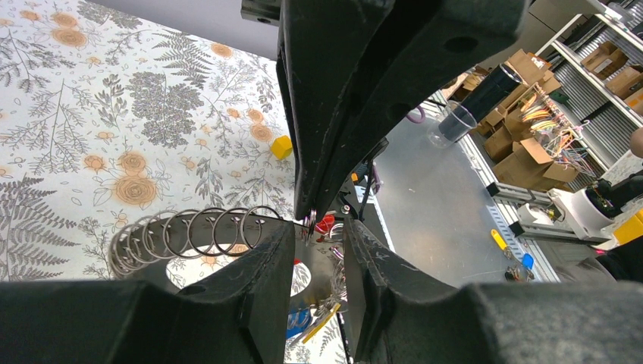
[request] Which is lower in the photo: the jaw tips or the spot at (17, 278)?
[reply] the spot at (17, 278)
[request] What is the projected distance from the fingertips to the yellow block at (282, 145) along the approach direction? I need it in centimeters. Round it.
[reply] 30
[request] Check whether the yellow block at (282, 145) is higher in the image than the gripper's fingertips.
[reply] yes
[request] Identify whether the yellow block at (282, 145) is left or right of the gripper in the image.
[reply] left
